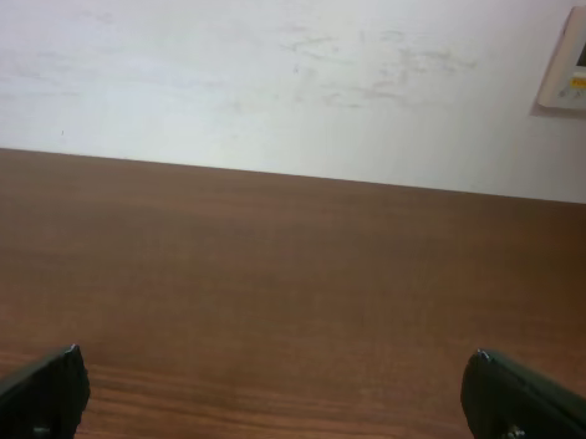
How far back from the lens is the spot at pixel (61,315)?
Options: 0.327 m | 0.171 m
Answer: 0.327 m
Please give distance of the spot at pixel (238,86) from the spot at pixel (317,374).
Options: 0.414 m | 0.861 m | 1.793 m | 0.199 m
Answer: 0.414 m
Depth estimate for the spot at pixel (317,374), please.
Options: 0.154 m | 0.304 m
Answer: 0.304 m
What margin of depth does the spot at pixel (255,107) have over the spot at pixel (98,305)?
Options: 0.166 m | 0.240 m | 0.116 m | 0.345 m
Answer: 0.240 m
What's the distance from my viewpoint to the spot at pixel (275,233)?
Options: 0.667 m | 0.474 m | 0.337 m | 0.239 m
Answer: 0.474 m
